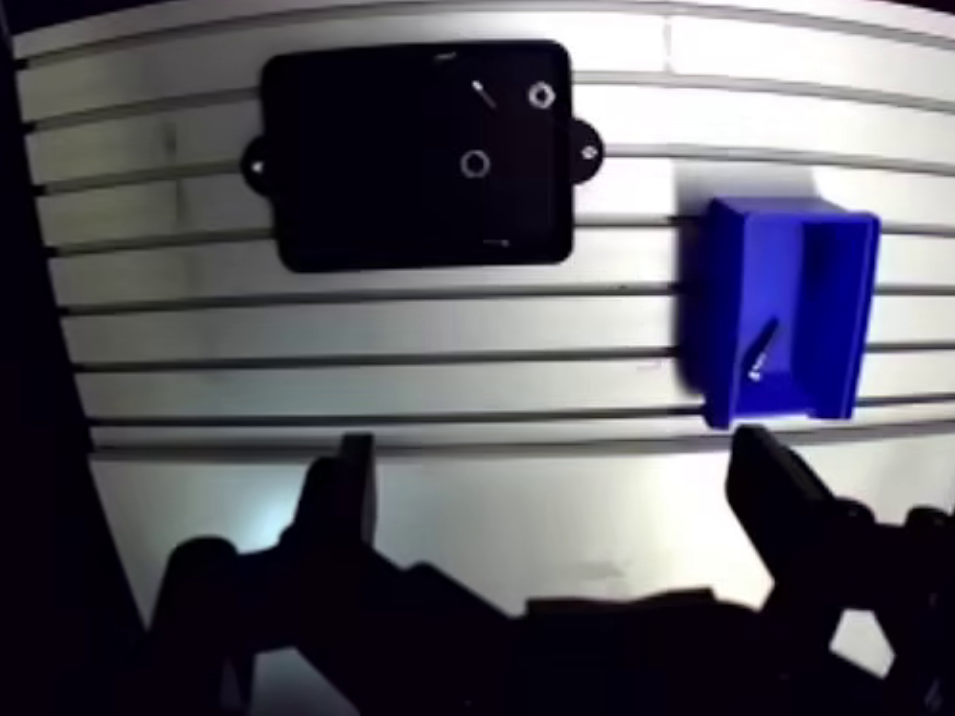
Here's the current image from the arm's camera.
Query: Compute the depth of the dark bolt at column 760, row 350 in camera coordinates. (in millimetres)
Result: Maybe 516 millimetres.
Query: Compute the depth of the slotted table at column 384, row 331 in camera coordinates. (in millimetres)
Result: Maybe 532 millimetres.
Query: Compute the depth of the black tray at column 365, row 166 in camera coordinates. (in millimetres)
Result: Maybe 480 millimetres.
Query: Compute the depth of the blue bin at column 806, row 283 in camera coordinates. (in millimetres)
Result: Maybe 495 millimetres.
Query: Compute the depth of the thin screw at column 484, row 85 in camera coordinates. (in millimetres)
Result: Maybe 454 millimetres.
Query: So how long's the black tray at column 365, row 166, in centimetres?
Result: Estimated 24.0 centimetres.
